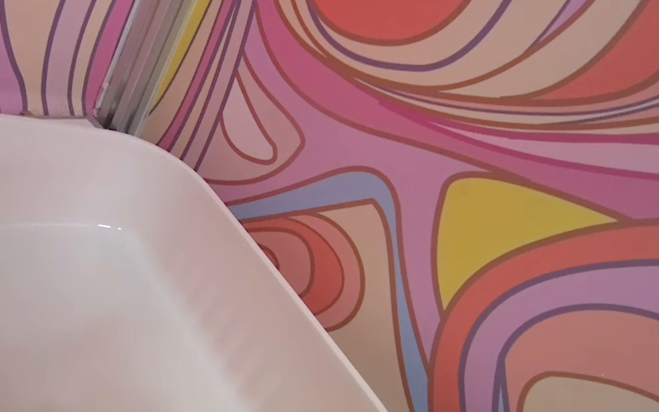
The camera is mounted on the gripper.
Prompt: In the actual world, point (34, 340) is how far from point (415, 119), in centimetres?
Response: Around 29.0 centimetres

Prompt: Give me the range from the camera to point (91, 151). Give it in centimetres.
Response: Around 24.4 centimetres

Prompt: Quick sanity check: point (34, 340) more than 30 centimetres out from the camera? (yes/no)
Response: No

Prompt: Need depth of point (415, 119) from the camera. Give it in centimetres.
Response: Around 36.0 centimetres

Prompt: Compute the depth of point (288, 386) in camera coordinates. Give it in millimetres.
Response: Around 235 millimetres

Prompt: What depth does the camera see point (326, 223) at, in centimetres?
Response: Around 39.7 centimetres

